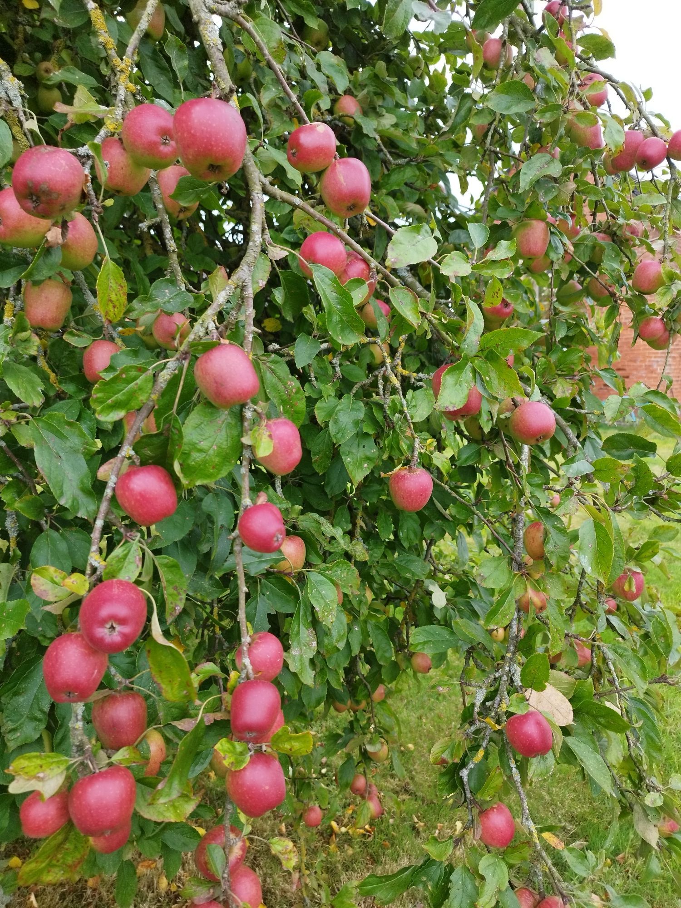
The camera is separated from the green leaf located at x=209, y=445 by 23.5 inches.
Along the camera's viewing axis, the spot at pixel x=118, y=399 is 23.3 inches out.
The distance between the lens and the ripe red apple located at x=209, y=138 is 25.3 inches.
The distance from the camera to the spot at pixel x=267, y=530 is 24.1 inches.
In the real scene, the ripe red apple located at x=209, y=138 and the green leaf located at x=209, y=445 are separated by 10.2 inches, point to point.
